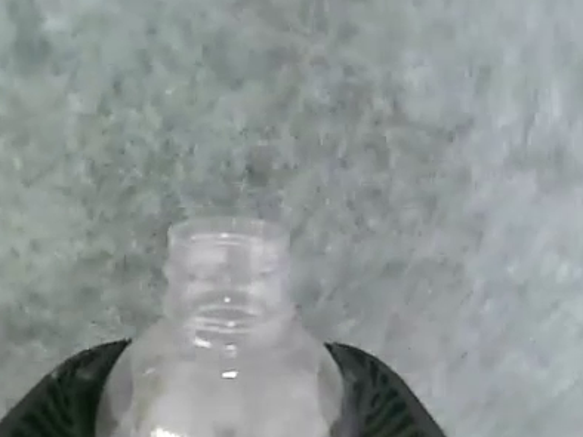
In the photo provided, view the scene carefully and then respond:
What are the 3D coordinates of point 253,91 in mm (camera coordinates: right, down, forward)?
(-8, -26, 141)

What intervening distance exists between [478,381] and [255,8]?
97mm

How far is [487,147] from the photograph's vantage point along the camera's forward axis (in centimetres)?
15.6

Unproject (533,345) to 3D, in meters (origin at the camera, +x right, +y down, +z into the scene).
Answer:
(0.056, 0.030, 0.162)

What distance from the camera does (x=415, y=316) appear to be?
15.3 centimetres

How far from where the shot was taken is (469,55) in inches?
6.03

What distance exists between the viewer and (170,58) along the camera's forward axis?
136 millimetres

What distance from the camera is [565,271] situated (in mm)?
163

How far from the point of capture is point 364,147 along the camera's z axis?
0.148 meters

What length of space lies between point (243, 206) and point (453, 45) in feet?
0.190

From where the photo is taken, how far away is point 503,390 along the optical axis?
161 millimetres

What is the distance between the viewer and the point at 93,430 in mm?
106

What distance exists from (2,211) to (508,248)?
111 mm

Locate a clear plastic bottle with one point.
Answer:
[221, 390]

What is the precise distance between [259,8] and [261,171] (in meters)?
0.033
